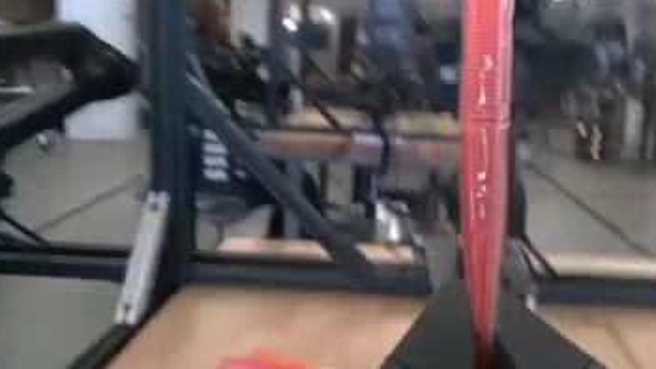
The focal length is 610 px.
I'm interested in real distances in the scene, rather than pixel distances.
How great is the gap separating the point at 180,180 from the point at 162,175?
20 millimetres

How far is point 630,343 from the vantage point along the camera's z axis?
620 mm

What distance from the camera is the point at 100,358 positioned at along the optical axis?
607 mm

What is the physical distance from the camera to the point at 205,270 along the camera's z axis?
79.7 centimetres

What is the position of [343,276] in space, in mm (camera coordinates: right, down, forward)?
(22, 115, 766)

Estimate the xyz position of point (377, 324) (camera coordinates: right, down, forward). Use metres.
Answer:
(0.058, 0.159, 0.686)

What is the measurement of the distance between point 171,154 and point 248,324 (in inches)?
8.11

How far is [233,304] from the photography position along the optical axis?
75.7cm

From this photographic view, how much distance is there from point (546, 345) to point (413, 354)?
1.7cm

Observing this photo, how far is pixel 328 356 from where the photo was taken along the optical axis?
2.016 ft

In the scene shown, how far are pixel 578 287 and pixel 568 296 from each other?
0.075 ft

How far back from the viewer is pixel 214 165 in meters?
0.713

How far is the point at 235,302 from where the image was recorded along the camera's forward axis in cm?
76.4

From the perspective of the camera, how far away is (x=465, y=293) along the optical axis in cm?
9.3

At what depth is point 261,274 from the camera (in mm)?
792

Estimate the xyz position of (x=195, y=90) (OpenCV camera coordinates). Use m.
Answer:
(-0.136, -0.098, 0.671)

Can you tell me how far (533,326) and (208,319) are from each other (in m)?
0.669
